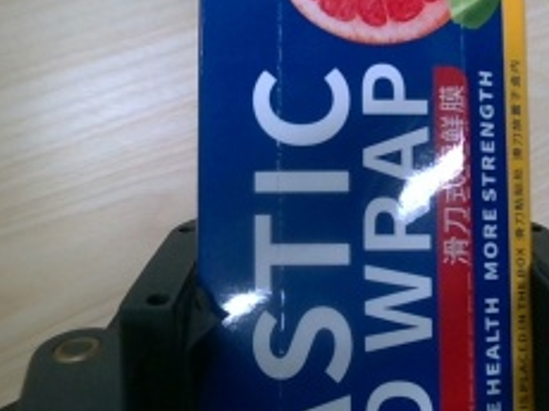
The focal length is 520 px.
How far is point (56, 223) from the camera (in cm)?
20.6
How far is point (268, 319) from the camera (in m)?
0.081
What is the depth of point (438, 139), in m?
0.084
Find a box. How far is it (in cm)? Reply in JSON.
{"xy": [364, 225], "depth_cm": 8.2}
